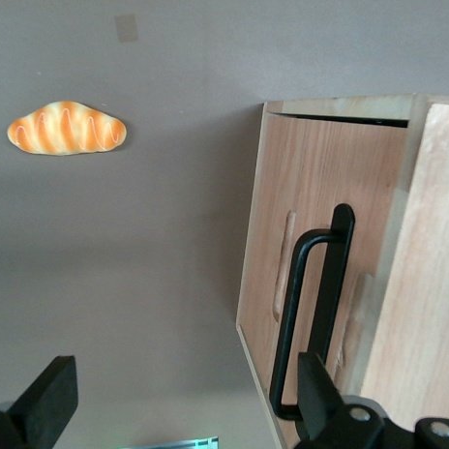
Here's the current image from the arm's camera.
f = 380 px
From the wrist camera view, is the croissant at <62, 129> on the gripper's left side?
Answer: Yes
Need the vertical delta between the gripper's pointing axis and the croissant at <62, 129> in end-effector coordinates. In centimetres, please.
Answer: Up by 11.4 cm
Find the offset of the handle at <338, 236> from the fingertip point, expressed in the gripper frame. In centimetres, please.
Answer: Right by 10.4 cm, up by 2.3 cm, forward by 11.5 cm
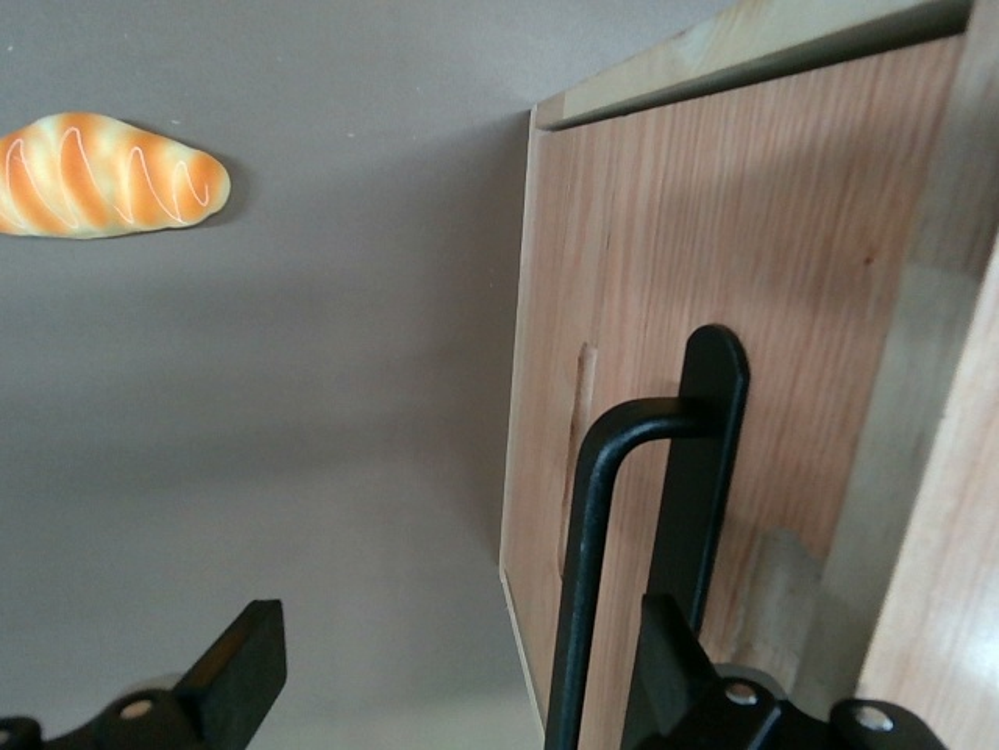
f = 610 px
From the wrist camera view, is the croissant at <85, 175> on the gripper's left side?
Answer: Yes
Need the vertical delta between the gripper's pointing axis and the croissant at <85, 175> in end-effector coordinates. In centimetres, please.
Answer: Up by 13.3 cm
